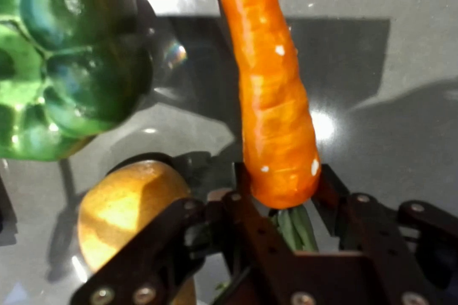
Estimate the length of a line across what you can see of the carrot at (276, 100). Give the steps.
Actual size ≈ 3.1 cm
Edges: (241, 106), (306, 95)
Size in pixels = √((306 − 241)² + (106 − 95)²) = 66 px
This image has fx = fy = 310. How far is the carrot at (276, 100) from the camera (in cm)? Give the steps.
Distance from the camera = focal length × actual size / size in pixels = 310 × 3.1 / 66 = 14.6 cm
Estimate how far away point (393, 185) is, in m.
0.23
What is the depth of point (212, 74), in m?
0.19
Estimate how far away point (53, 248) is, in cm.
21.8
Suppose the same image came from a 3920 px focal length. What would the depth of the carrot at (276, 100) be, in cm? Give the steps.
Distance from the camera = focal length × actual size / size in pixels = 3920 × 3.1 / 66 = 184.1 cm
